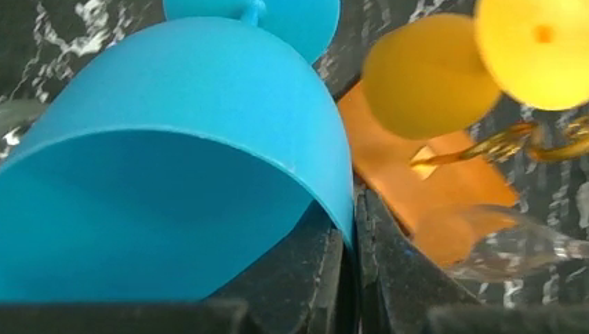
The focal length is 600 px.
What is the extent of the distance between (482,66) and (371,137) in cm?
25.5

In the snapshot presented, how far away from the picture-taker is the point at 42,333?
35 mm

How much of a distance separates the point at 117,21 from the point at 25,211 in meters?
0.430

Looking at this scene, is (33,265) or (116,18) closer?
(33,265)

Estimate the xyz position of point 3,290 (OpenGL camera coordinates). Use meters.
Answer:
(-0.060, -0.025, -0.132)

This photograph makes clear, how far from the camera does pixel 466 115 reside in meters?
0.357

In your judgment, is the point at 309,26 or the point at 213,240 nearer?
the point at 213,240

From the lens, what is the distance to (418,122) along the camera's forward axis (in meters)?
0.384

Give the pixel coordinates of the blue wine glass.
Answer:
(159, 164)

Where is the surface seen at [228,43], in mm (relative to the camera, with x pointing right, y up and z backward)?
(-14, 28, -134)

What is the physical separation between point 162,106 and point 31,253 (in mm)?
52

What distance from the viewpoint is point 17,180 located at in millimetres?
129

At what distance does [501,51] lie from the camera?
262 mm

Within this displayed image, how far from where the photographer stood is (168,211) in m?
0.161

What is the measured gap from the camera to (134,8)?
1.754 feet

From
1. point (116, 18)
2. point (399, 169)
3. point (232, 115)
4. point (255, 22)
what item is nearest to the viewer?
point (232, 115)

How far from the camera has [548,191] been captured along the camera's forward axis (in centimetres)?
66.5
